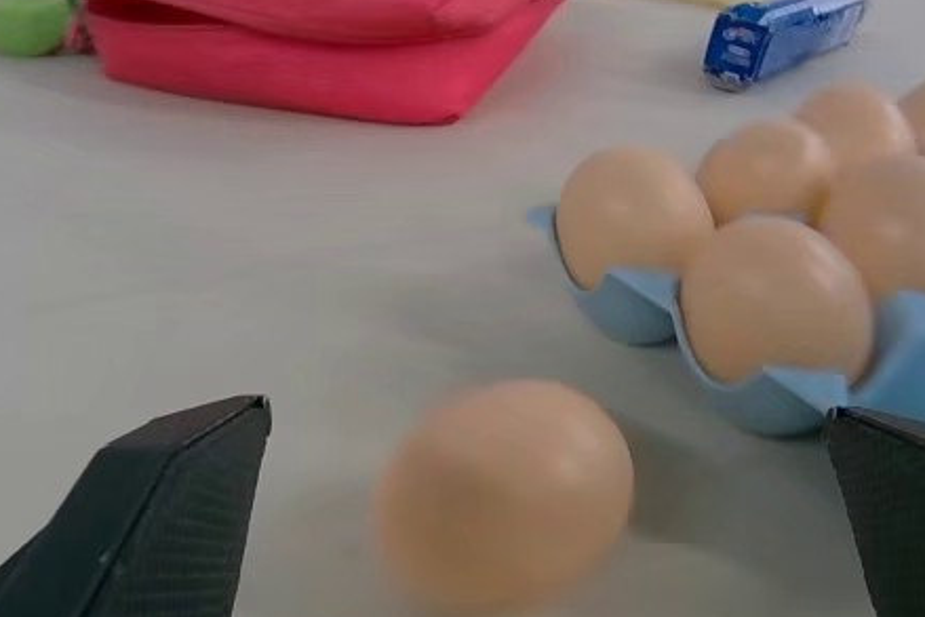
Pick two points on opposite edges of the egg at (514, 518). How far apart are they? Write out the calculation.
Real size ≈ 4.1 cm
Edge pixels: (454, 397), (553, 597)
Apparent size = √((553 - 454)² + (597 - 397)²) = 223 px
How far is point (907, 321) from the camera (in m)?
0.178
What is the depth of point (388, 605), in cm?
14.7
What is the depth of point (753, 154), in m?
0.223
